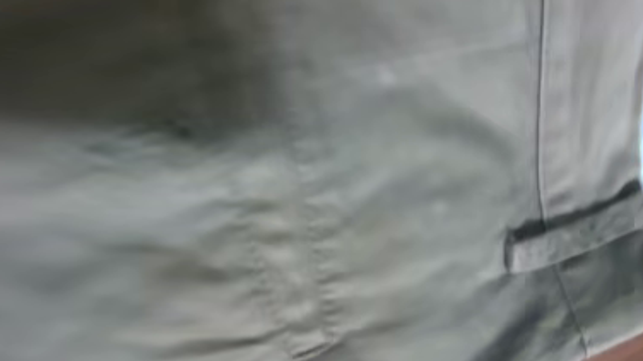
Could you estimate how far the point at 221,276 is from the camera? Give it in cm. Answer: 14.4 cm
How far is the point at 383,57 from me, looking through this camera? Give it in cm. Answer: 13.2 cm
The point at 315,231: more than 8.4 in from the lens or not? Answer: no
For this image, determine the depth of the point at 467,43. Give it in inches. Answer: 5.4 in
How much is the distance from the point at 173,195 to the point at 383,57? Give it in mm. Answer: 60 mm
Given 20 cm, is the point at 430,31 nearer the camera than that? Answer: yes
